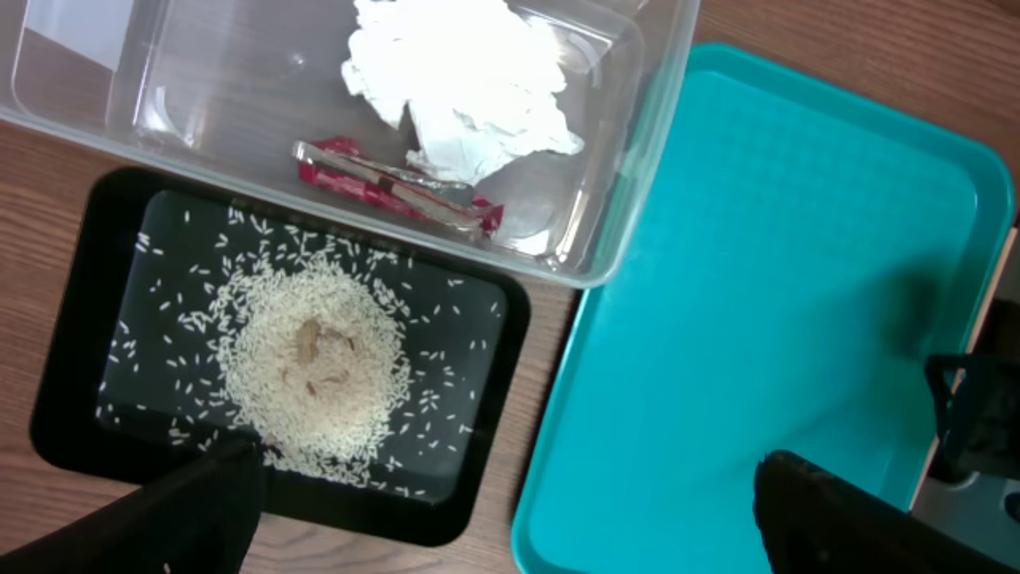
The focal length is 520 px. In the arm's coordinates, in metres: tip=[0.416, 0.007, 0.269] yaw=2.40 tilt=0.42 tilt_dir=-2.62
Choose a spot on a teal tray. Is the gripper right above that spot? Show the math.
Teal tray: pixel (805, 271)
Spot straight below the gripper: (457, 312)
Error right in the picture ≈ 0.264 m
Error up in the picture ≈ 0.032 m
Picture right, in the arm's axes = (cos(yaw), sin(yaw)) = (cos(2.40), sin(2.40)) = (-0.737, 0.675)
Picture up, in the arm's axes = (-sin(yaw), cos(yaw)) = (-0.675, -0.737)
Move = error right × picture right + error up × picture up = 0.264 × (-0.737, 0.675) + 0.032 × (-0.675, -0.737) = (-0.216, 0.155) m
Target = tip + move = (0.416, 0.007) + (-0.216, 0.155) = (0.200, 0.162) m
Length of the move = √((-0.216)² + 0.155²) = 0.266 m
Lined up (within 0.02 m)? 0.266 ≥ 0.02, so no
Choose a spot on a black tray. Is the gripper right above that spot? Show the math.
Black tray: pixel (98, 437)
Spot straight below the gripper: (457, 312)
Error right in the picture ≈ -0.238 m
Error up in the picture ≈ -0.085 m
Picture right, in the arm's axes = (cos(yaw), sin(yaw)) = (cos(2.40), sin(2.40)) = (-0.737, 0.675)
Picture up, in the arm's axes = (-sin(yaw), cos(yaw)) = (-0.675, -0.737)
Move = error right × picture right + error up × picture up = -0.238 × (-0.737, 0.675) + (-0.085) × (-0.675, -0.737) = (0.233, -0.098) m
Target = tip + move = (0.416, 0.007) + (0.233, -0.098) = (0.649, -0.091) m
Length of the move = √(0.233² + (-0.098)²) = 0.253 m
Lined up (within 0.02 m)? 0.253 ≥ 0.02, so no
